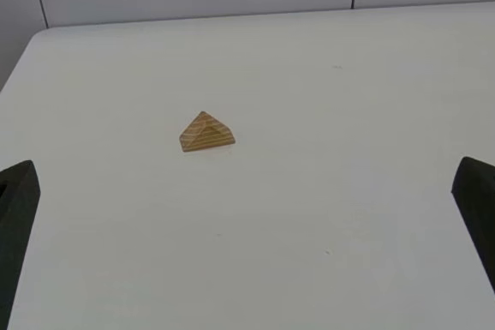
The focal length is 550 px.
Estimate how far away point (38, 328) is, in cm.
36.0
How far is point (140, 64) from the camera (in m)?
0.626
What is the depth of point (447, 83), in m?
0.563
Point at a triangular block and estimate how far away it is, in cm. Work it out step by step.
Location: (207, 134)
Opposite edges: (182, 134), (226, 126)
Size in the image = √((226 - 182)² + (134 - 126)²) = 45 px
Actual size ≈ 4.0 cm
Depth = focal length × actual size / size in the image = 550 × 4.0 / 45 = 48.9 cm
